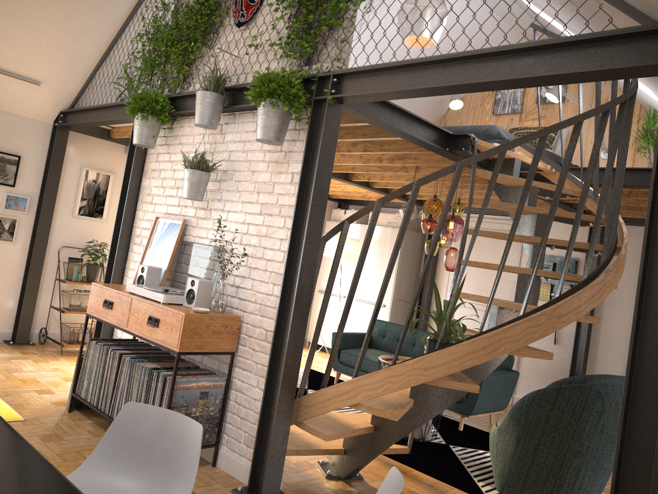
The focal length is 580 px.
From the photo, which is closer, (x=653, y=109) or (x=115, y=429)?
(x=115, y=429)

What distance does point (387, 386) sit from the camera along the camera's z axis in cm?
320

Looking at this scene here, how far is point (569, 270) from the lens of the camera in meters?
7.09

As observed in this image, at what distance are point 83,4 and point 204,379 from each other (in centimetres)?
374

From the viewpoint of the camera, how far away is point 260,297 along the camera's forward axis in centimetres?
373

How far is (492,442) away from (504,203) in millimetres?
1692

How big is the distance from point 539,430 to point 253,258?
214 cm

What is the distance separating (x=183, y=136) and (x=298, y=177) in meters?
1.44

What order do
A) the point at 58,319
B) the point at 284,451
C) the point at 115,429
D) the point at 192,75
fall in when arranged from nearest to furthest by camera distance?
the point at 115,429 < the point at 284,451 < the point at 192,75 < the point at 58,319

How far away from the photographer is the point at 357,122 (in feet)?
13.3

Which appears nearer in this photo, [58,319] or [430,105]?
[58,319]

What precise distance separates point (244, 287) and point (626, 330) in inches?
190

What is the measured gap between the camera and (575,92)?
23.9ft

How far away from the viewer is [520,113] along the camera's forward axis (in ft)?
25.4

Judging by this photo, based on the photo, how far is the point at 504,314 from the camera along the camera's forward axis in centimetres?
366

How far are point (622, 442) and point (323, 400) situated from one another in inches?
65.7

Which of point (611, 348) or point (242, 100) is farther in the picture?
point (611, 348)

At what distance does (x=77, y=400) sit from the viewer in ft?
14.4

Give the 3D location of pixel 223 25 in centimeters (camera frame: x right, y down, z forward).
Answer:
(-80, -168, 436)

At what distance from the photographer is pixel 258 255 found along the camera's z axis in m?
3.80

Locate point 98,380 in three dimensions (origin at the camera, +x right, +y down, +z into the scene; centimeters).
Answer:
(-161, 93, 412)

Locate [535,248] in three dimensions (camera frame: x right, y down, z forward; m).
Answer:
(1.40, 0.01, 3.98)

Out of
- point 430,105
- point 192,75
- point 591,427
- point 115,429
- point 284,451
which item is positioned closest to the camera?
point 115,429
